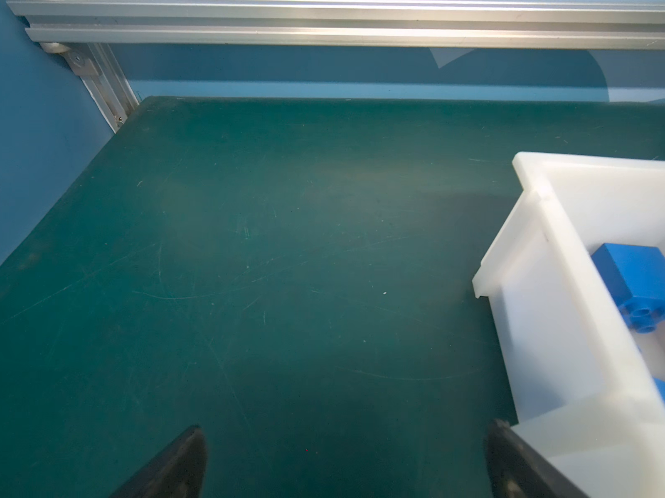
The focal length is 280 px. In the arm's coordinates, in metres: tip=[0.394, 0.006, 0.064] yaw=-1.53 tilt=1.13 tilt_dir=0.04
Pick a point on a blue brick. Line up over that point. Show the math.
Blue brick: pixel (651, 296)
Spot straight below the gripper: (341, 449)
Error right in the image ~ 0.170 m
Error up in the image ~ 0.062 m
Image right, in the arm's axes = (cos(yaw), sin(yaw)) = (cos(-1.53), sin(-1.53)) = (0.041, -0.999)
Image up, in the arm's axes = (-sin(yaw), cos(yaw)) = (0.999, 0.041)
Move = error right * image right + error up * image up = 0.170 * (0.041, -0.999) + 0.062 * (0.999, 0.041) = (0.069, -0.167) m
Target = tip + move = (0.394, 0.006) + (0.069, -0.167) = (0.463, -0.161) m
Distance to move = sqrt(0.069**2 + (-0.167)**2) = 0.181 m
Lined up before the move (within 0.02 m)? 0.181 >= 0.02, so no
